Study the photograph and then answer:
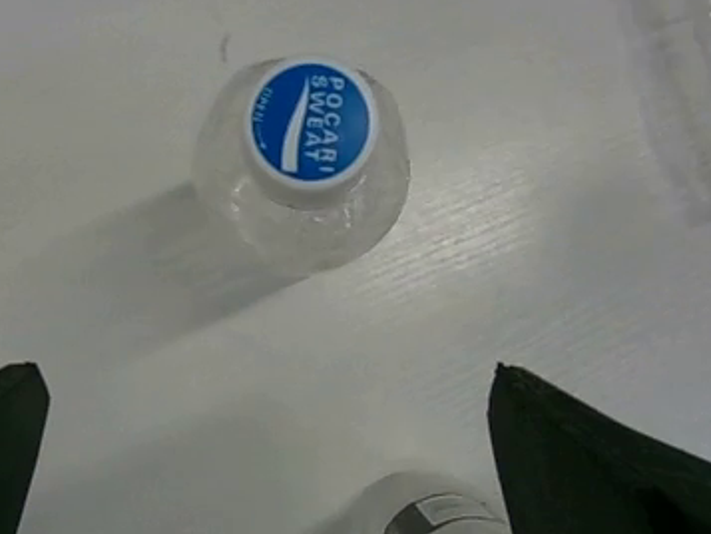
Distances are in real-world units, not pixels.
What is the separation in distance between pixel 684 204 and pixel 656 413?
10.3cm

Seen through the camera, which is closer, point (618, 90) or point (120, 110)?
point (120, 110)

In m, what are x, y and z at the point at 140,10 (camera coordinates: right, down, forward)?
(-0.104, -0.123, 0.370)

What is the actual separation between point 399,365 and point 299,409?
52mm

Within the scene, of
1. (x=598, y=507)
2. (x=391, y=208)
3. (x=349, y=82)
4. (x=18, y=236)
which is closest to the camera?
(x=598, y=507)

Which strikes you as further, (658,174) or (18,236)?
(658,174)

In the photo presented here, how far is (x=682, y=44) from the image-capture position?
40.0cm

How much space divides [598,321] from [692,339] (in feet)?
0.156

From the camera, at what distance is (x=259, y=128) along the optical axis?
16.3cm

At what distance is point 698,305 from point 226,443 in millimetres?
238

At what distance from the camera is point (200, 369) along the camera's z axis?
0.362 metres

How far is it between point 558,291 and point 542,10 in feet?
0.453

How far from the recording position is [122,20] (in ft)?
1.210

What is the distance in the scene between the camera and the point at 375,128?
165mm

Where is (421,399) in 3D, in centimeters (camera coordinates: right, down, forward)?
(3.1, 6.3, 37.3)

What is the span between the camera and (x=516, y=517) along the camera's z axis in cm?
13.3

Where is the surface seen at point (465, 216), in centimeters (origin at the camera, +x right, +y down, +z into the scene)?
(5.2, -2.4, 38.2)

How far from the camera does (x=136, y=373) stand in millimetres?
358

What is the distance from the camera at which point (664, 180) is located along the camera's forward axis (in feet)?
1.295

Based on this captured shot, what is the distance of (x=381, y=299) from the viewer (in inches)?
14.74

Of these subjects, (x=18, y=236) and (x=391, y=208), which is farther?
(x=18, y=236)

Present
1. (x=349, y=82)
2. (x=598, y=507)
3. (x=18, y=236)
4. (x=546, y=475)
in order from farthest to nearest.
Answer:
(x=18, y=236) → (x=349, y=82) → (x=546, y=475) → (x=598, y=507)

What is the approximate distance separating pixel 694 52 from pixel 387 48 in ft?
0.501
